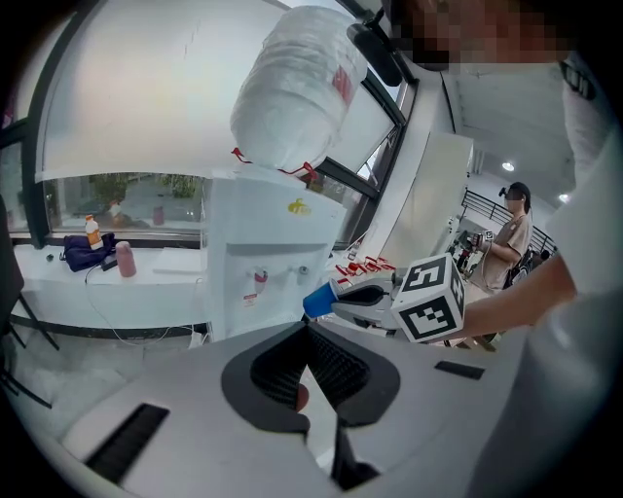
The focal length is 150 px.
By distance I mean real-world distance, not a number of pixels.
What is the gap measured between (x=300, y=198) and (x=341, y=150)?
3.756ft

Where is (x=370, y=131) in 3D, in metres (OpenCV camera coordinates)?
(0.556, -1.094, 1.088)

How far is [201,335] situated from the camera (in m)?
0.59

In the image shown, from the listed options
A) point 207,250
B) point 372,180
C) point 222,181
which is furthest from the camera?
point 372,180

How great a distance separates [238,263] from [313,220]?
0.17 metres

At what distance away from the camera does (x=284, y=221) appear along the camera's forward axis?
24.9 centimetres

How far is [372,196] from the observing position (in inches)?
55.12

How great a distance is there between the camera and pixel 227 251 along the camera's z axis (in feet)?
0.79

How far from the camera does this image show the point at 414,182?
3.722ft

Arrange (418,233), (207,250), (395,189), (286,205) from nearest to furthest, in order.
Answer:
(207,250), (286,205), (418,233), (395,189)

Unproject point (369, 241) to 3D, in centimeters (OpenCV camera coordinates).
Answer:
(62.5, -8.4, 148.9)

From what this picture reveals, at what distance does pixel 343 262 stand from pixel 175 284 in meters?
1.10

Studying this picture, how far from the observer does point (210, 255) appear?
20.0cm

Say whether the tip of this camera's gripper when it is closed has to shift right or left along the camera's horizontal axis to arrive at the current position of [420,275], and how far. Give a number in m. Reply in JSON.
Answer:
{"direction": "right", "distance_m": 0.123}

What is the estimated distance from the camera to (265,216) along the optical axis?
0.730 ft

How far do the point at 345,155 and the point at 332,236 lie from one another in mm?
1124

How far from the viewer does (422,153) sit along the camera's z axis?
40.67 inches

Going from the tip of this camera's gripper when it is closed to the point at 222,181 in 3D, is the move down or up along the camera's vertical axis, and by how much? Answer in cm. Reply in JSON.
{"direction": "up", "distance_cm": 14.1}

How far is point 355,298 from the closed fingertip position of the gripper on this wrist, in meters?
0.16

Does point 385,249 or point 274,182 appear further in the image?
point 385,249

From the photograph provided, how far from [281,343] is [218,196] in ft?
0.61

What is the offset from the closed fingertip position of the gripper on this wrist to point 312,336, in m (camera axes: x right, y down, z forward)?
(-0.006, 0.008, -0.015)

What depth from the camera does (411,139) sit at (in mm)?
1094

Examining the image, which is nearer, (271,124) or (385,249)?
(271,124)

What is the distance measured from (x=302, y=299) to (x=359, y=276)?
56.9 cm

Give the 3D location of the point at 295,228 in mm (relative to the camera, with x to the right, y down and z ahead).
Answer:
(-28, -40, 272)

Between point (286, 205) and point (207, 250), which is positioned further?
point (286, 205)
